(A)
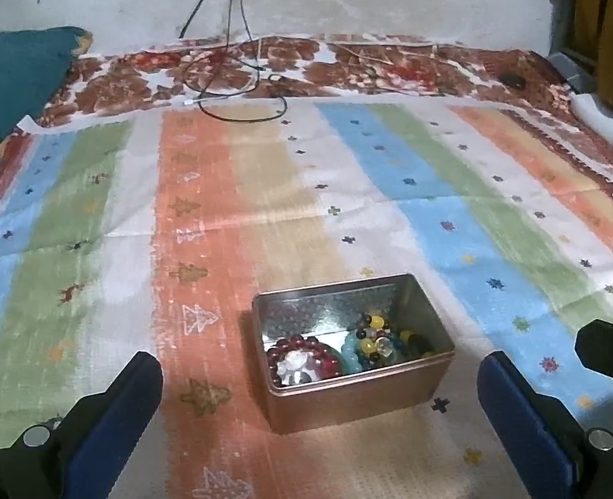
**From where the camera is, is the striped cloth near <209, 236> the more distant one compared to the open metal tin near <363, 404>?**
yes

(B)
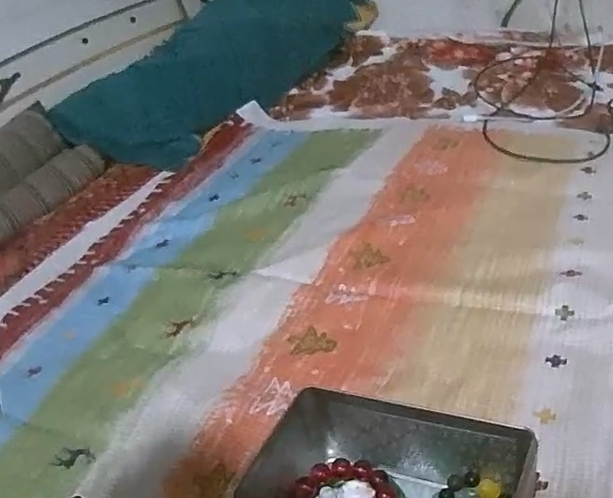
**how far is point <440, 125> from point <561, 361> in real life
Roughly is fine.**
approx. 0.51 metres

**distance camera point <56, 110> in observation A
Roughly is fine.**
approx. 0.74 metres

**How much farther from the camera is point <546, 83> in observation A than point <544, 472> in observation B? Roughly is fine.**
0.71 metres

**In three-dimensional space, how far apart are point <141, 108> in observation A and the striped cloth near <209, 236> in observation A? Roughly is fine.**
approx. 0.48 metres

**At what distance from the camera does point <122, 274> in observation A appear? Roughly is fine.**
approx. 0.39 metres

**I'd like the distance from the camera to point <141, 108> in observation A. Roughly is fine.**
approx. 0.75 metres

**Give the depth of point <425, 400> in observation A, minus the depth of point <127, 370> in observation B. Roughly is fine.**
-0.19 metres

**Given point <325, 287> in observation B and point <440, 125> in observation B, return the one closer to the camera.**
point <325, 287> in observation B

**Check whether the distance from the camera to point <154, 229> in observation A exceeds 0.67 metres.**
no

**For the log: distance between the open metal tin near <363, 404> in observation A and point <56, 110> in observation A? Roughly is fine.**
approx. 0.89 metres

